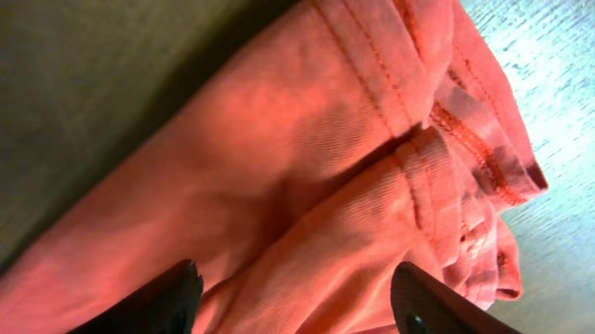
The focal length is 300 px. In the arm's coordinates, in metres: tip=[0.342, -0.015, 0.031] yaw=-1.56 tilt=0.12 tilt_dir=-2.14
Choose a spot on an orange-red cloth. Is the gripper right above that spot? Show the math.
Orange-red cloth: pixel (339, 163)
Going straight down, the gripper lands at: (291, 253)
Error right in the picture: about 0.015 m
Error up in the picture: about 0.032 m
Picture right, in the arm's axes = (cos(yaw), sin(yaw)) = (cos(-1.56), sin(-1.56)) = (0.011, -1.000)
Picture up, in the arm's axes = (-sin(yaw), cos(yaw)) = (1.000, 0.011)
Move = error right * picture right + error up * picture up = 0.015 * (0.011, -1.000) + 0.032 * (1.000, 0.011) = (0.032, -0.015) m
Target = tip + move = (0.342, -0.015) + (0.032, -0.015) = (0.374, -0.030) m
Length of the move = sqrt(0.032^2 + (-0.015)^2) = 0.035 m
Lined up (within 0.02 m)? 0.035 >= 0.02, so no
